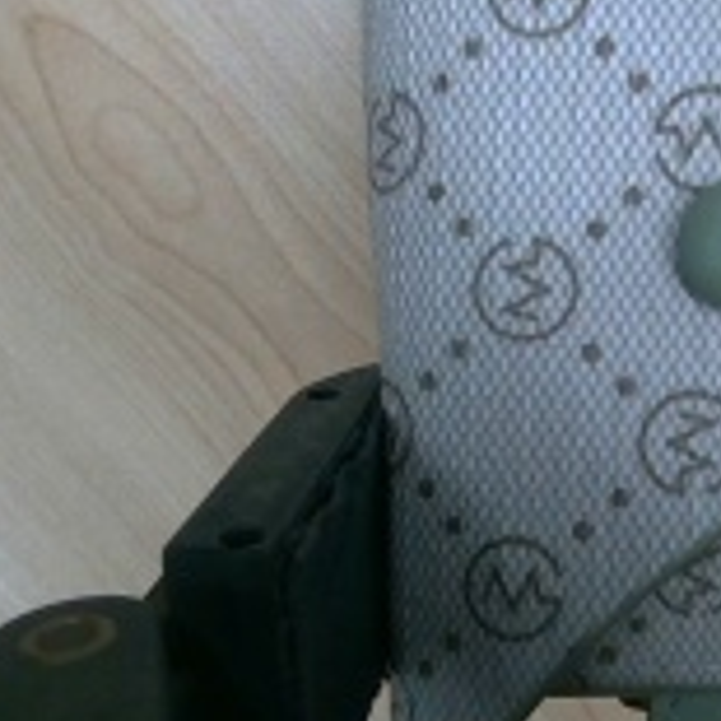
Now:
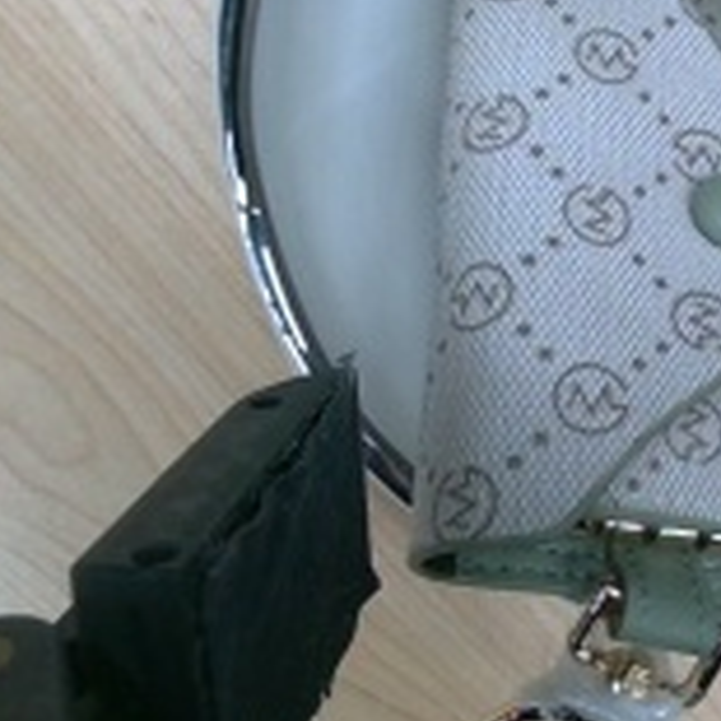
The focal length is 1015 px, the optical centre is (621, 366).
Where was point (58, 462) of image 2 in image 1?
[170, 215]
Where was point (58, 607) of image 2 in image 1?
[168, 355]
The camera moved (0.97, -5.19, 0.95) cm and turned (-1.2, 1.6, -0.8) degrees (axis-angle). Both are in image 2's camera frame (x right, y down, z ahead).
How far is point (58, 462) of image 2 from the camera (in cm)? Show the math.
Same point in image 1: (170, 215)
Lens distortion: small
With the camera's turn undone = (170, 215) rotated by (1.2, -1.6, 0.8) degrees = (136, 184)
Parallax in y = 184 − 462 = -278 px
Pixels from centre = 184 − 366 = -182 px
Depth = (focal length × move down − pixels from centre × move ahead) / parallax = (1015 × (-5.19) − (-182) × 0.95) / (-278) = (-5267.85 − (-172.9)) / (-278) = -5094.95 / (-278) = 18.3 cm
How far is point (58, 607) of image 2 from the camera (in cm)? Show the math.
Same point in image 1: (168, 355)
Lens distortion: small
With the camera's turn undone = (168, 355) rotated by (1.2, -1.6, 0.8) degrees = (134, 327)
Parallax in y = 327 − 607 = -280 px
Pixels from centre = 327 − 366 = -39 px
Depth = (focal length × move down − pixels from centre × move ahead) / parallax = (1015 × (-5.19) − (-39) × 0.95) / (-280) = (-5267.85 − (-37.05)) / (-280) = -5230.8 / (-280) = 18.7 cm
